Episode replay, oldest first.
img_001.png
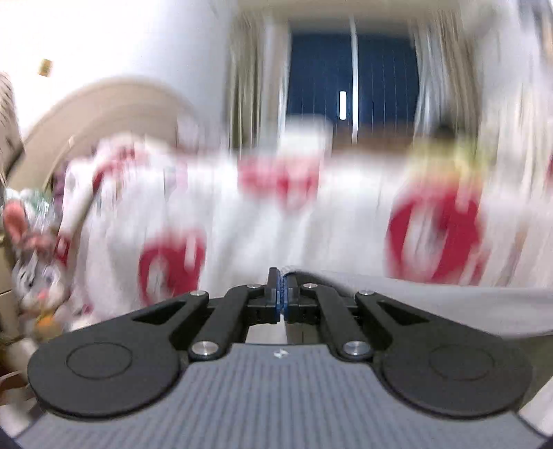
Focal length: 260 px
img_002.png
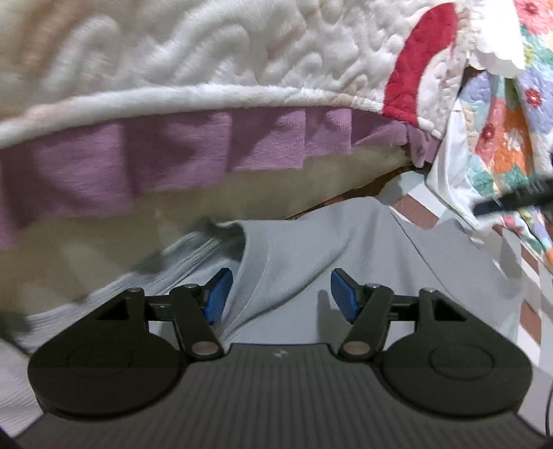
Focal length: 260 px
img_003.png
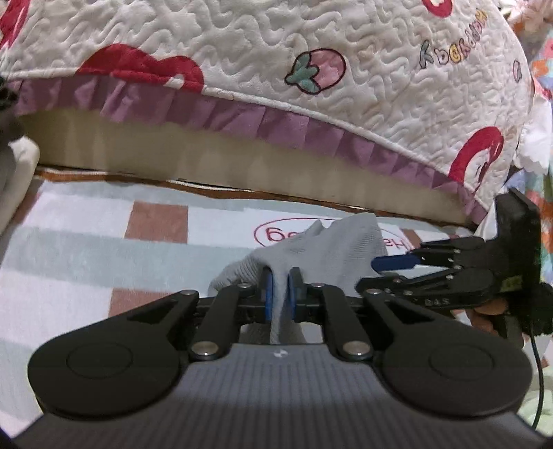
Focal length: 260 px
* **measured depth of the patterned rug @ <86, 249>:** 7.9 inches
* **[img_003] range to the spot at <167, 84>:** 9.5 inches
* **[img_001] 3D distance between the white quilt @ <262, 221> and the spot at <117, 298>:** 18.0 inches
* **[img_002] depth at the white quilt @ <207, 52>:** 4.0 inches
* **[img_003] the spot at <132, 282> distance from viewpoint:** 7.8 inches
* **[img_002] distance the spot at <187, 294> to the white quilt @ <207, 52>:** 4.3 inches
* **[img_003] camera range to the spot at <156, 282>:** 8.2 inches
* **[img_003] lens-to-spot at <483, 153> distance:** 15.7 inches
